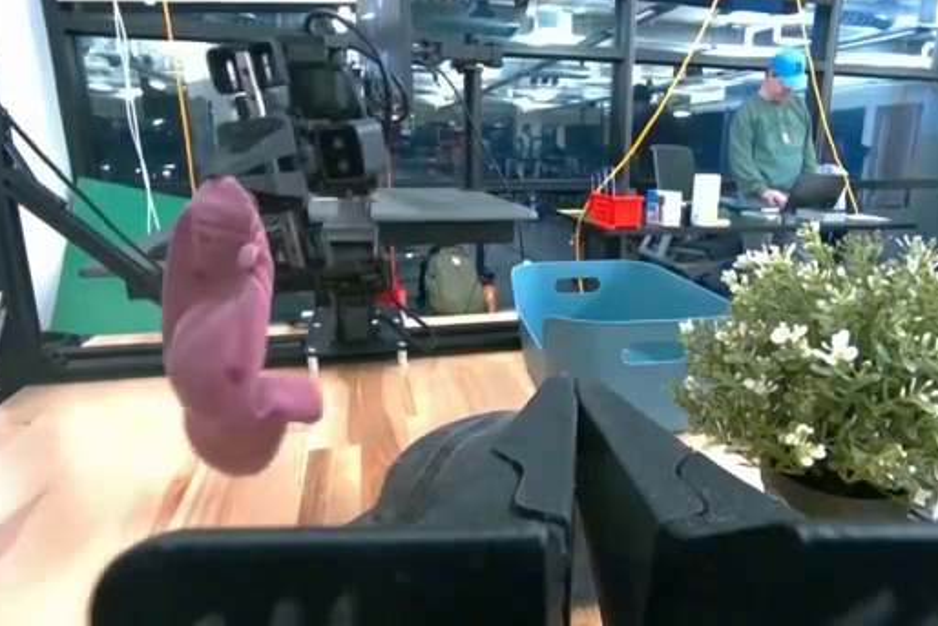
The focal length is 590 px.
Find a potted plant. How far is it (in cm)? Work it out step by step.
Pixel: (871, 382)
Opposite edges: (808, 226), (923, 503)
Apparent size = sqrt((923 - 808)**2 + (503 - 226)**2) = 300 px
Physical size ~ 15.0 cm
Depth = focal length * physical size / apparent size = 590 * 15.0 / 300 = 29.5 cm
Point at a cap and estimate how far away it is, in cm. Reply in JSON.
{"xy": [791, 62], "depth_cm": 315.0}
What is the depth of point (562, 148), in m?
3.523
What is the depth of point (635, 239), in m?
2.357
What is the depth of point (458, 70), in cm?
148.8
